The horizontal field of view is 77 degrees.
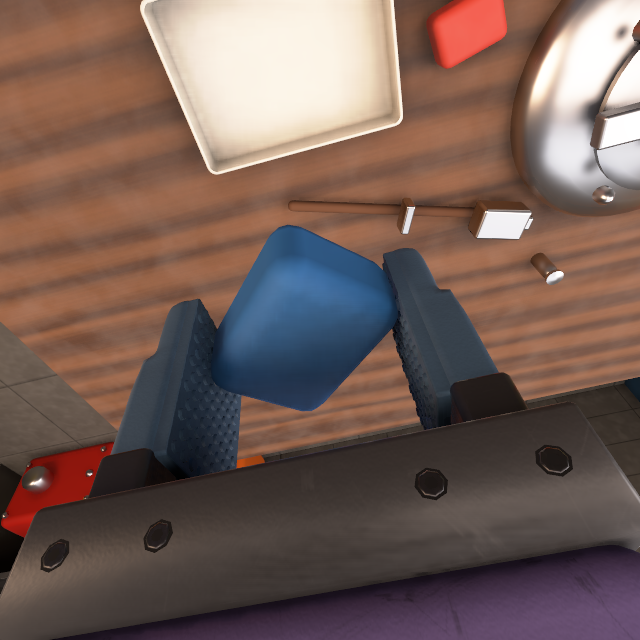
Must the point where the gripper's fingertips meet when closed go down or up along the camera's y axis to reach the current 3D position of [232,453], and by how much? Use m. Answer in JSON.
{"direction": "down", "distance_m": 0.040}

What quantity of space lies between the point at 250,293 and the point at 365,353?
0.035 m

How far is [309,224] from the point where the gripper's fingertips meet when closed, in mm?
330

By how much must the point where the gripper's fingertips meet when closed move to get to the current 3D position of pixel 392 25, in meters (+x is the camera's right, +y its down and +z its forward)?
(0.060, -0.224, 0.172)

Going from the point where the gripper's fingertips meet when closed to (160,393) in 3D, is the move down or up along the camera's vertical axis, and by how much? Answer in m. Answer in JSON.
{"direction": "down", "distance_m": 0.017}

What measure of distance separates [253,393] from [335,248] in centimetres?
4.7

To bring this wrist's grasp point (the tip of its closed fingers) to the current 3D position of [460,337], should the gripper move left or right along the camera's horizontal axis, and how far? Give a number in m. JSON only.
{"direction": "right", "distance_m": 0.035}

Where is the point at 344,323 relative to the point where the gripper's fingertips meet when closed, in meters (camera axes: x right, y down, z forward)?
(0.011, 0.001, -0.033)

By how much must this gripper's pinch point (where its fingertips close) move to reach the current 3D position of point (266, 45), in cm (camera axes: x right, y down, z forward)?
(-3.9, -22.6, 19.6)

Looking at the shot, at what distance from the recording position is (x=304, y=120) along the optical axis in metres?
0.368

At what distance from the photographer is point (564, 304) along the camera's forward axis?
56.2 centimetres

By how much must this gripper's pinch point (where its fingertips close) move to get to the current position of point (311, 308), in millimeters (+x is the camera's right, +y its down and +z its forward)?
(3, -3, -37)

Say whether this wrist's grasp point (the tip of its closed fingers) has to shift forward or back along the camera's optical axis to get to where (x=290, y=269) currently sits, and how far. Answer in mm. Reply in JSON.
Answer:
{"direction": "back", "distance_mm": 41}

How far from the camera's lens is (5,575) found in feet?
5.267

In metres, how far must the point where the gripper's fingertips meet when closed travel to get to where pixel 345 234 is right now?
0.341

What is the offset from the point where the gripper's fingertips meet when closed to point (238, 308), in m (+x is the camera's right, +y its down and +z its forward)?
(-0.017, -0.003, -0.026)

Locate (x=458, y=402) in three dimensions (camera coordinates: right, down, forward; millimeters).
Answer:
(26, 15, 74)

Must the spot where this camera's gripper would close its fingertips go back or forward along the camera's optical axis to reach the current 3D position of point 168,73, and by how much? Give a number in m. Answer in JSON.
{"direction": "forward", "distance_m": 0.179}

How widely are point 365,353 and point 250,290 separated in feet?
0.115

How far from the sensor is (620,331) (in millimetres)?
612
